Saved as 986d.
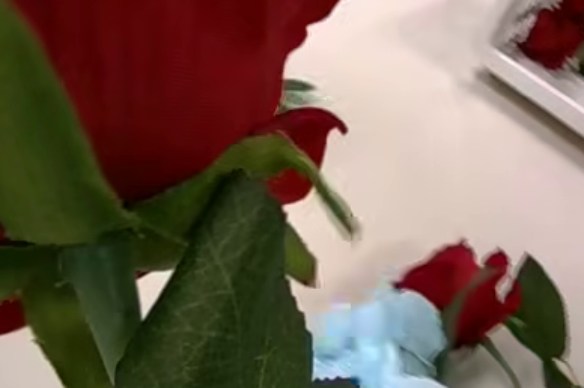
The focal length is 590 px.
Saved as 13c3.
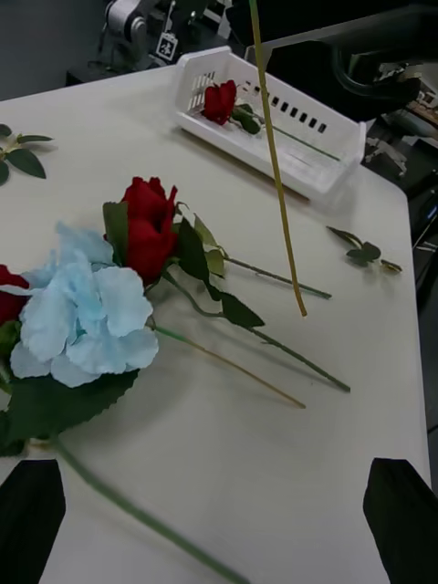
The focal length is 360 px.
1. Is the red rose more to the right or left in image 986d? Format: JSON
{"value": "right"}
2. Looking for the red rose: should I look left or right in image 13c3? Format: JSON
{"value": "left"}
